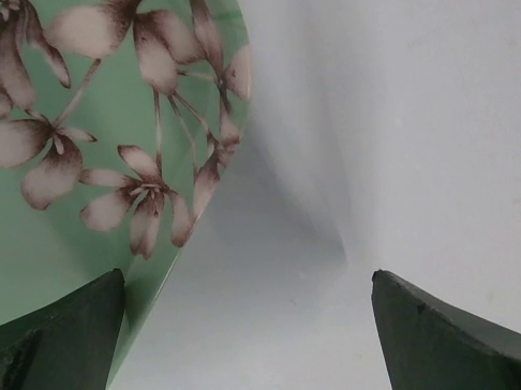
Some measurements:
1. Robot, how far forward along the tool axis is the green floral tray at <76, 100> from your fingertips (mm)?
Roughly 30 millimeters ahead of the tips.
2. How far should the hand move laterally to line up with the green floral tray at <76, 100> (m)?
0.051 meters left, more or less.
